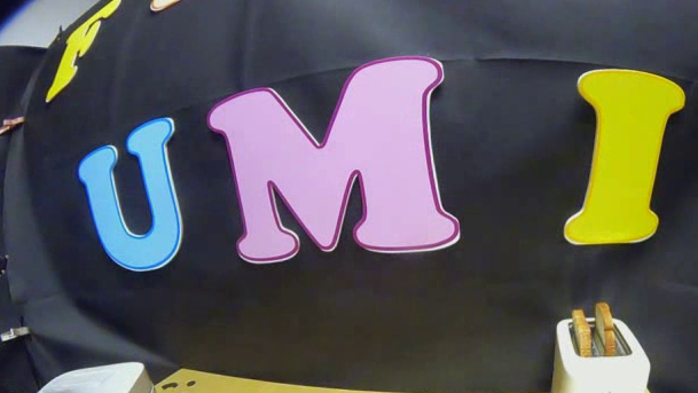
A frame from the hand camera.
> i need the depth for the surface at x=596, y=144
Report lengths in millimeters.
403
> Camera distance of the surface at x=611, y=370 (millimeters)?
303
> Check whether the distance from the camera to the surface at x=483, y=175 exceeds 800 mm. Reply YES or NO.
NO.
> Work out how far the surface at x=648, y=338 is from the surface at x=596, y=144. Report lengths in millimeters.
383
> Camera distance of the surface at x=550, y=319 (millimeters)?
482
> Quick sanity check: the surface at x=158, y=173 more than 1200 mm out from the camera? Reply YES or NO.
NO.
